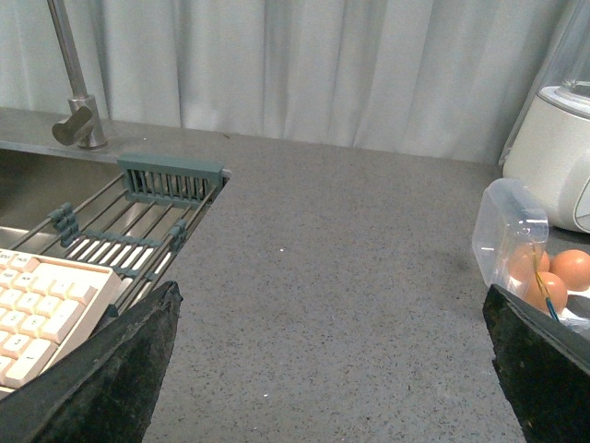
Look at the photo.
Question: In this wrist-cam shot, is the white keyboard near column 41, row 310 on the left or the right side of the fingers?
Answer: left

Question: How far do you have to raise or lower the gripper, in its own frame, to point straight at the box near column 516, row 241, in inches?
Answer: 3.8 in down

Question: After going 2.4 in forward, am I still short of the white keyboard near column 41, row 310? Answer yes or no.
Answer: yes

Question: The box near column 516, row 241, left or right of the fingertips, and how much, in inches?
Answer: 7.0 in right

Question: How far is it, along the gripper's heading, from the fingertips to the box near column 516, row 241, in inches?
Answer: 7.2 in

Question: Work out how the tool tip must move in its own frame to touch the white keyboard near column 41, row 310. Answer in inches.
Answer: 8.8 in left, 5.8 in down, 6.0 in forward

